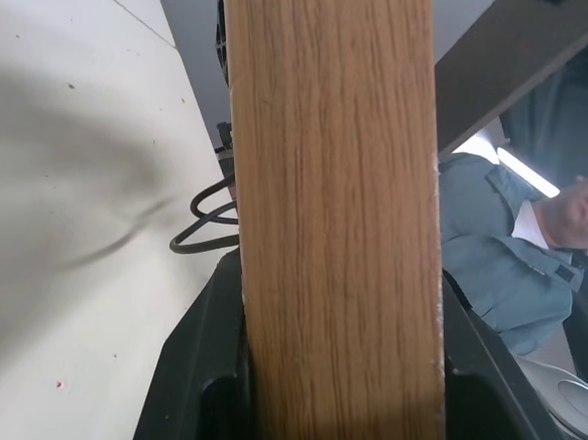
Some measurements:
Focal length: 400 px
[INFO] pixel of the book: Can't see any book
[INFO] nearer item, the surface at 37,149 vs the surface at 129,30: The surface at 37,149
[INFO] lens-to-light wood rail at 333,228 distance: 6.0 cm
